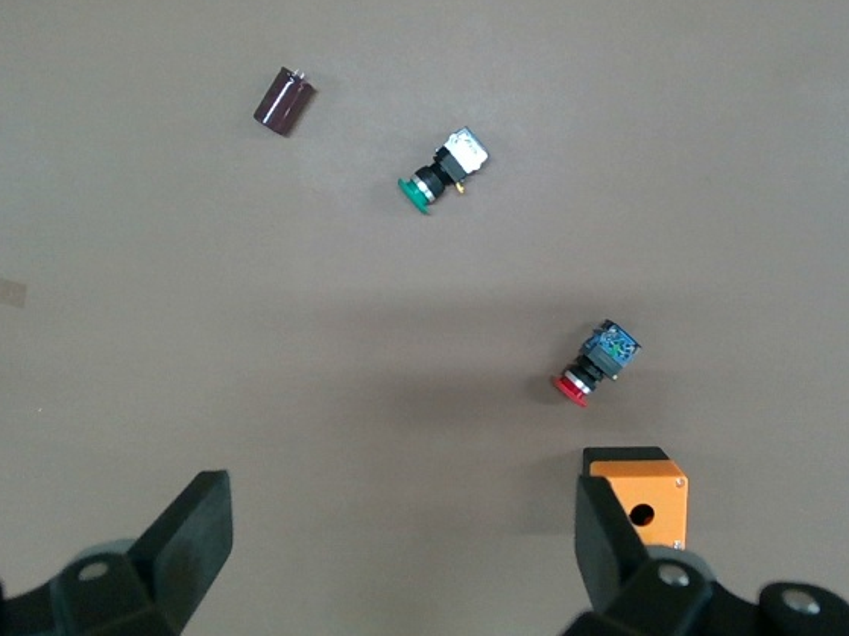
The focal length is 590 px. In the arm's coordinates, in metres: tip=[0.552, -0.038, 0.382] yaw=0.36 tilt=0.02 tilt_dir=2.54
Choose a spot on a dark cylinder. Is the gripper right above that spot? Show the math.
Dark cylinder: pixel (281, 100)
Where the gripper would land: (437, 299)
Offset right in the picture ≈ -0.130 m
Offset up in the picture ≈ 0.177 m
Picture right, in the arm's axes = (cos(yaw), sin(yaw)) = (cos(0.36), sin(0.36)) = (0.936, 0.352)
Picture up, in the arm's axes = (-sin(yaw), cos(yaw)) = (-0.352, 0.936)
Move = offset right × picture right + offset up × picture up = -0.130 × (0.936, 0.352) + 0.177 × (-0.352, 0.936) = (-0.184, 0.120) m
Goal = tip + move = (0.552, -0.038) + (-0.184, 0.120) = (0.368, 0.082) m
Length of the move = √((-0.184)² + 0.120²) = 0.220 m
Lined up (within 0.02 m)? 0.220 ≥ 0.02, so no
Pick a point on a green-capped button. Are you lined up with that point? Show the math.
Green-capped button: pixel (445, 170)
Where the gripper would land: (437, 299)
Offset right in the picture ≈ 0.009 m
Offset up in the picture ≈ 0.115 m
Picture right, in the arm's axes = (cos(yaw), sin(yaw)) = (cos(0.36), sin(0.36)) = (0.936, 0.352)
Picture up, in the arm's axes = (-sin(yaw), cos(yaw)) = (-0.352, 0.936)
Move = offset right × picture right + offset up × picture up = 0.009 × (0.936, 0.352) + 0.115 × (-0.352, 0.936) = (-0.032, 0.111) m
Goal = tip + move = (0.552, -0.038) + (-0.032, 0.111) = (0.520, 0.073) m
Length of the move = √((-0.032)² + 0.111²) = 0.116 m
Lined up (within 0.02 m)? 0.116 ≥ 0.02, so no
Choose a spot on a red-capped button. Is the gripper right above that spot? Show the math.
Red-capped button: pixel (596, 363)
Where the gripper would land: (437, 299)
Offset right in the picture ≈ 0.141 m
Offset up in the picture ≈ -0.059 m
Picture right, in the arm's axes = (cos(yaw), sin(yaw)) = (cos(0.36), sin(0.36)) = (0.936, 0.352)
Picture up, in the arm's axes = (-sin(yaw), cos(yaw)) = (-0.352, 0.936)
Move = offset right × picture right + offset up × picture up = 0.141 × (0.936, 0.352) + (-0.059) × (-0.352, 0.936) = (0.153, -0.006) m
Goal = tip + move = (0.552, -0.038) + (0.153, -0.006) = (0.705, -0.044) m
Length of the move = √(0.153² + (-0.006)²) = 0.153 m
Lined up (within 0.02 m)? 0.153 ≥ 0.02, so no
